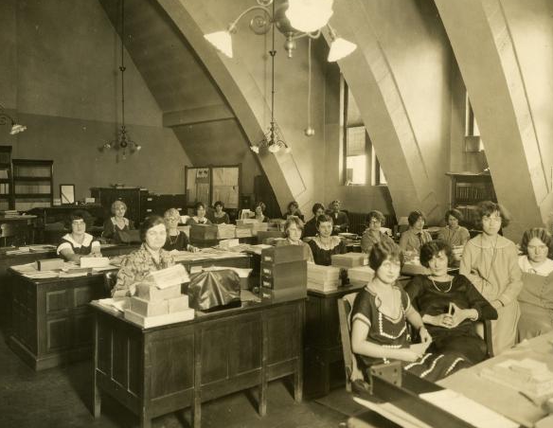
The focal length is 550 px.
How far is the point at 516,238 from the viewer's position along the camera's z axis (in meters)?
9.69

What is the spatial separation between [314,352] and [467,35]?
5781mm

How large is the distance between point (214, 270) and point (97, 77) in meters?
12.9

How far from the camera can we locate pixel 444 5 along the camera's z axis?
8.09 meters

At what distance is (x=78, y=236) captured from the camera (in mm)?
6249

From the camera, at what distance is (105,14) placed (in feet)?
50.7

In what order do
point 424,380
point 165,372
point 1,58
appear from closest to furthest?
point 424,380 → point 165,372 → point 1,58

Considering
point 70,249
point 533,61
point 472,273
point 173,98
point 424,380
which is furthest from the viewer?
point 173,98

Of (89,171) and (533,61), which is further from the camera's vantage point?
(89,171)

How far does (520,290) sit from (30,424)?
12.5 feet

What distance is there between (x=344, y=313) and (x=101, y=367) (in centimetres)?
185

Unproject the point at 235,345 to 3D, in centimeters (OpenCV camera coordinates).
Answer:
(-30, 95, 398)

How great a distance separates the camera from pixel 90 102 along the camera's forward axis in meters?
15.2

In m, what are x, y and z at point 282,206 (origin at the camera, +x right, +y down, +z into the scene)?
(0.15, -0.17, 13.81)

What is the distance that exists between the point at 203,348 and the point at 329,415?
1.16 meters

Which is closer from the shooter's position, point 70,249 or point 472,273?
point 472,273

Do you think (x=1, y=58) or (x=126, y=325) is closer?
(x=126, y=325)

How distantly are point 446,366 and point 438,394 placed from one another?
1.47 metres

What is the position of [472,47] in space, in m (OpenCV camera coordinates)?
(2.91, -2.47, 8.30)

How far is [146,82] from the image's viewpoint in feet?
53.4

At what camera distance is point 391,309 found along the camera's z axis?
3.36 metres

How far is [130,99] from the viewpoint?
15878 millimetres

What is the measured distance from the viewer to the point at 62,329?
17.5 ft
